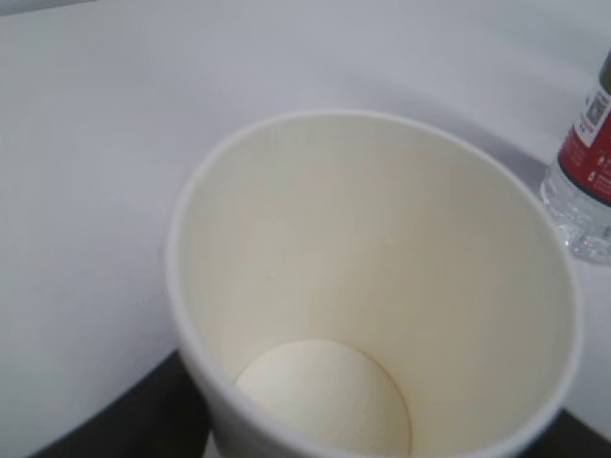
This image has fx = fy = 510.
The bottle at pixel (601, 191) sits 16.2 cm from the gripper's fingertips.
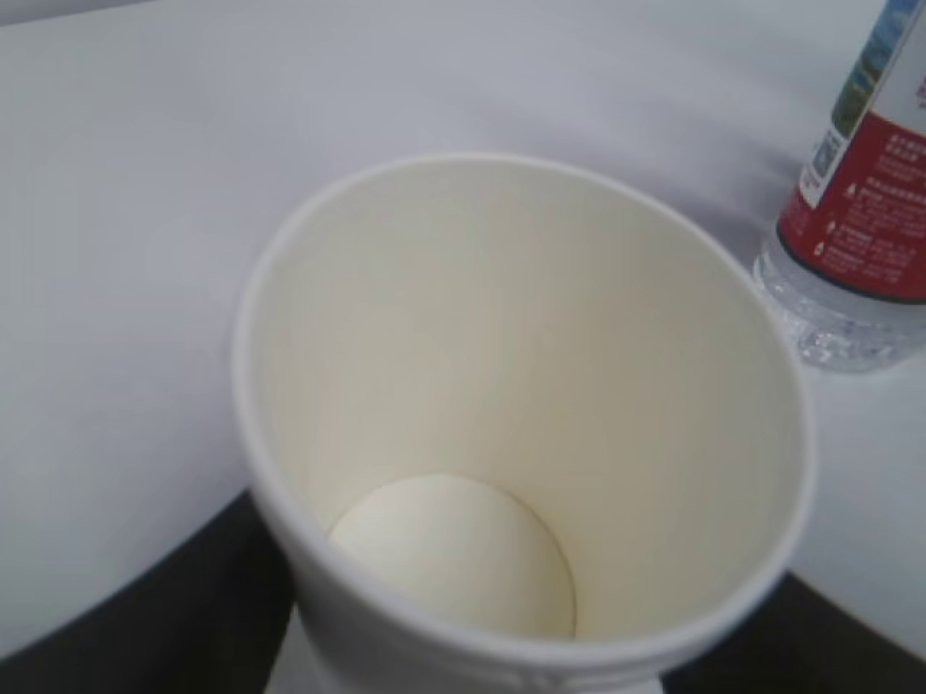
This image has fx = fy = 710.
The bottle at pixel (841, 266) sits 16.2 cm from the gripper's fingertips.
